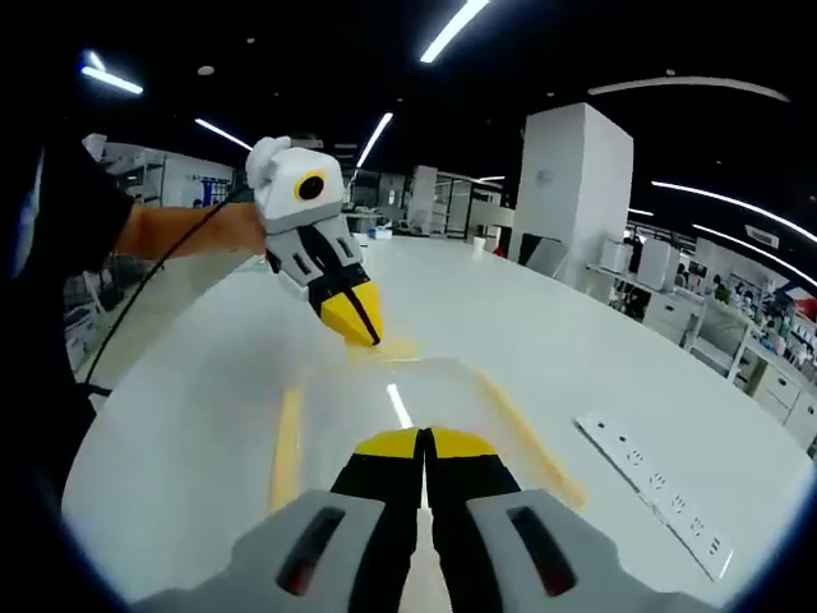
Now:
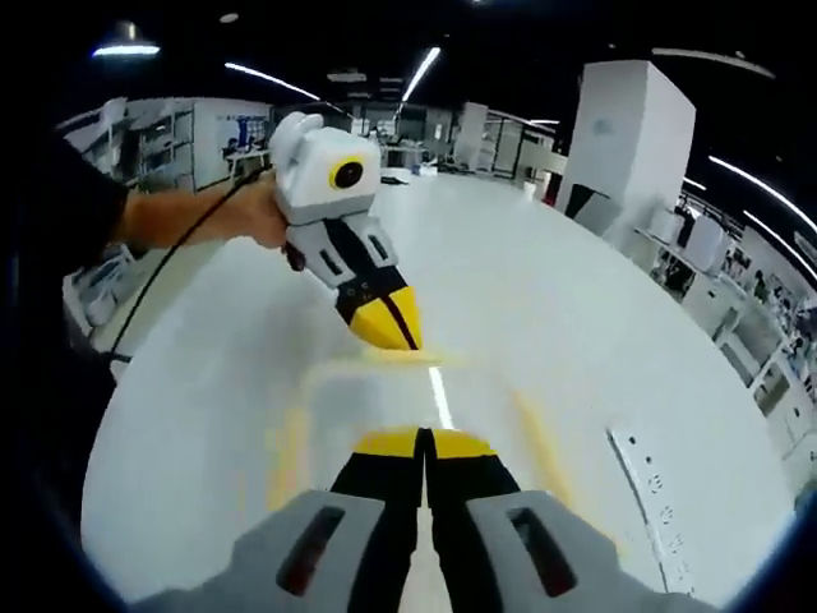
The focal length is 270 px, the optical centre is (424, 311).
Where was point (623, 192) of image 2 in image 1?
[571, 233]
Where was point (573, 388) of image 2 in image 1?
[535, 390]
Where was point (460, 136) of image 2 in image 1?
[412, 200]
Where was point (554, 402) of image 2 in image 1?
[518, 402]
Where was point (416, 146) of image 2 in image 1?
[371, 212]
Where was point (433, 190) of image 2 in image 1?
[389, 248]
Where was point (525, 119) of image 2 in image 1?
[473, 178]
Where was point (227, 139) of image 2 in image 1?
[193, 200]
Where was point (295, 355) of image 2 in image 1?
[278, 379]
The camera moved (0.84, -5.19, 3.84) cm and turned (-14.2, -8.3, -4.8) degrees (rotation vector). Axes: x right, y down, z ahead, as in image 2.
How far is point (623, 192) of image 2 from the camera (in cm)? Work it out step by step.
Same point in image 1: (571, 233)
Lens distortion: too large to triangulate
Depth by eye ~ 187.3 cm
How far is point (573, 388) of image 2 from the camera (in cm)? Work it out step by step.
Same point in image 1: (535, 390)
Lens distortion: too large to triangulate
Depth by eye ~ 26.5 cm
